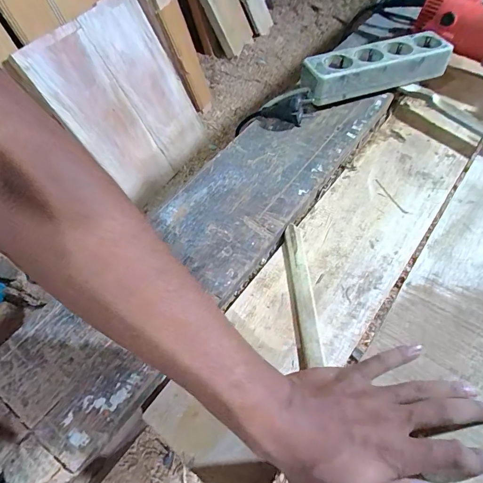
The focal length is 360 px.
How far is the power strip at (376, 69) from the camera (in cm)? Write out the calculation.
Edge pixels: (299, 85), (452, 48)
Real size ~ 21.2 cm
Size in the image = sqrt((452 - 299)**2 + (85 - 48)**2) = 157 px
Distance = focal length * real size / size in the image = 360 * 21.2 / 157 = 48.6 cm
